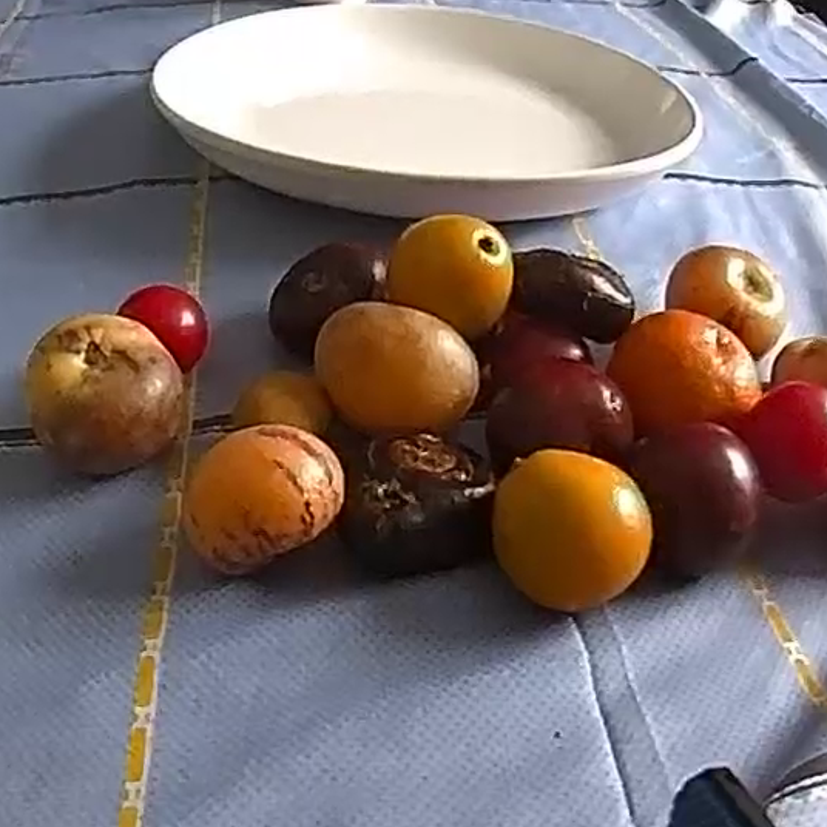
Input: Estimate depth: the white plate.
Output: 17.7in
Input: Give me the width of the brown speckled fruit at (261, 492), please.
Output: 1.6in
